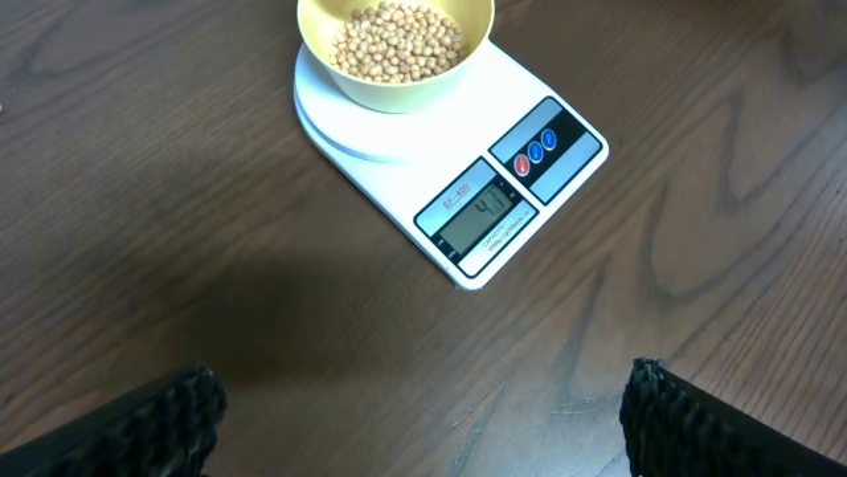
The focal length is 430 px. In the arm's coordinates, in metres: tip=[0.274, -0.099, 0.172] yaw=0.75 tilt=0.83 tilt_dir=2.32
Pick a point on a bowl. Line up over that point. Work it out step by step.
Bowl: pixel (404, 94)
Where the gripper would land: (425, 402)
Error right in the image ≈ -0.013 m
Error up in the image ≈ 0.168 m
Image right, in the arm's axes = (cos(yaw), sin(yaw)) = (cos(0.75), sin(0.75)) = (0.732, 0.682)
Image up, in the arm's axes = (-sin(yaw), cos(yaw)) = (-0.682, 0.732)
Move = error right × image right + error up × image up = -0.013 × (0.732, 0.682) + 0.168 × (-0.682, 0.732) = (-0.124, 0.114) m
Goal = tip + move = (0.274, -0.099) + (-0.124, 0.114) = (0.150, 0.015) m
Distance to move = √((-0.124)² + 0.114²) = 0.168 m
Lined up already (within 0.02 m)? 0.168 ≥ 0.02, so no
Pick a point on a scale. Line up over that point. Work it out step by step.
Scale: pixel (471, 166)
Where the gripper would land: (425, 402)
Error right in the image ≈ 0.031 m
Error up in the image ≈ 0.149 m
Image right, in the arm's axes = (cos(yaw), sin(yaw)) = (cos(0.75), sin(0.75)) = (0.732, 0.682)
Image up, in the arm's axes = (-sin(yaw), cos(yaw)) = (-0.682, 0.732)
Move = error right × image right + error up × image up = 0.031 × (0.732, 0.682) + 0.149 × (-0.682, 0.732) = (-0.079, 0.130) m
Goal = tip + move = (0.274, -0.099) + (-0.079, 0.130) = (0.195, 0.031) m
Distance to move = √((-0.079)² + 0.130²) = 0.152 m
Lined up already (within 0.02 m)? 0.152 ≥ 0.02, so no
